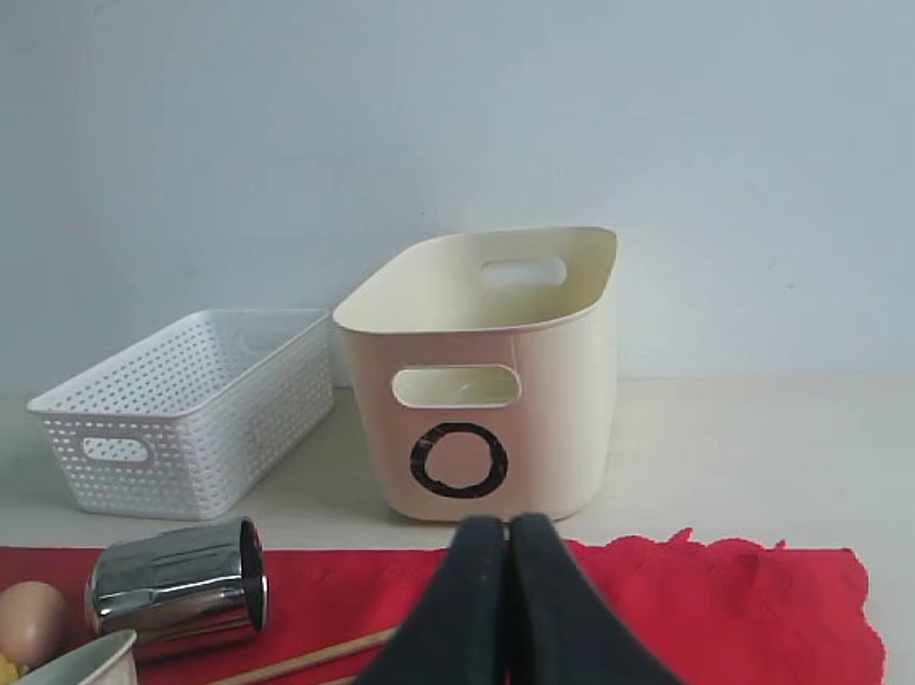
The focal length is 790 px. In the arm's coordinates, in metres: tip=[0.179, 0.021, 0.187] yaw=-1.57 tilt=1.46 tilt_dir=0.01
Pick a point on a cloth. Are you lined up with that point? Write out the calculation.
Cloth: at (724, 642)
Spot straight below the gripper: below the image
Offset right in the image ≈ 0.092 m
Offset up in the image ≈ 0.194 m
Image right, in the arm's axes = (cos(yaw), sin(yaw)) = (cos(-1.57), sin(-1.57)) = (0.001, -1.000)
Image up, in the arm's axes = (-sin(yaw), cos(yaw)) = (1.000, 0.001)
Move = offset right * image right + offset up * image up = 0.092 * (0.001, -1.000) + 0.194 * (1.000, 0.001) = (0.194, -0.092) m
Target = tip + move = (0.179, 0.021) + (0.194, -0.092) = (0.373, -0.071) m
Length of the move = sqrt(0.194^2 + (-0.092)^2) = 0.215 m
Lined up (within 0.02 m)? 0.215 >= 0.02, so no
